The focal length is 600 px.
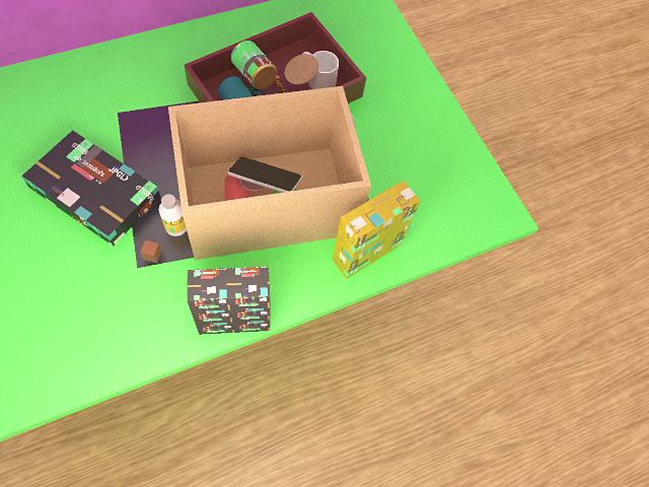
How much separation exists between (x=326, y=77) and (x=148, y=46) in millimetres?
496

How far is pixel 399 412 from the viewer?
7.138 feet

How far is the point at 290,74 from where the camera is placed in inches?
60.67

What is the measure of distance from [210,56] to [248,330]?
2.339ft

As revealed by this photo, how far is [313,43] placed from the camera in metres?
1.670

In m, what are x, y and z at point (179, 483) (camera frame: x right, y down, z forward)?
(-0.483, 0.802, 2.017)

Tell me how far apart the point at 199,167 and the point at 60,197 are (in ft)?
1.049

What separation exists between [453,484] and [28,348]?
148.1cm

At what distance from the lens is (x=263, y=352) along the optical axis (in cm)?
223.3

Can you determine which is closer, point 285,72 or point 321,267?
point 321,267

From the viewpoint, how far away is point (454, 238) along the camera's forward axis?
1.440 metres

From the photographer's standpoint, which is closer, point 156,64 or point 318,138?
point 318,138

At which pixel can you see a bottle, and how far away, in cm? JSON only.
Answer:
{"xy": [172, 215], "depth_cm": 130.7}

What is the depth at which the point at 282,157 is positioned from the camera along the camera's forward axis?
4.913 ft

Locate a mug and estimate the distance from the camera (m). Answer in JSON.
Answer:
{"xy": [325, 65], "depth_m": 1.604}

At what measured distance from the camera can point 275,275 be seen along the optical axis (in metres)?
1.363

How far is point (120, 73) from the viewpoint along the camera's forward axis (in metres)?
1.577

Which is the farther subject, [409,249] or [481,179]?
[481,179]

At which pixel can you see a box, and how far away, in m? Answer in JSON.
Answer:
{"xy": [92, 187], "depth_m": 1.367}

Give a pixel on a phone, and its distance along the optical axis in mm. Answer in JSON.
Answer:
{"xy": [265, 175], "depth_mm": 1348}

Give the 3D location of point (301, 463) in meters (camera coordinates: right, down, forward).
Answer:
(-0.078, 0.755, 2.074)
